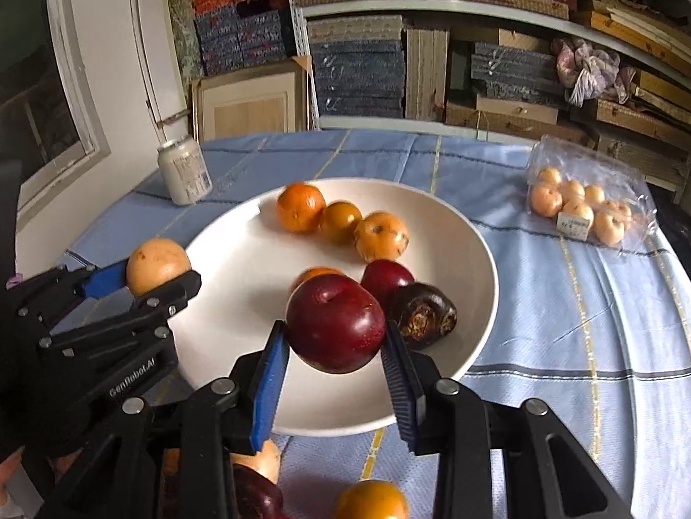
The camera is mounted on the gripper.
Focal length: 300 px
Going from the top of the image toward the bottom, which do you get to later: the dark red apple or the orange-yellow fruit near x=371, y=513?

the orange-yellow fruit

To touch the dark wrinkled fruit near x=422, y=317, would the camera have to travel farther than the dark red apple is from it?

yes

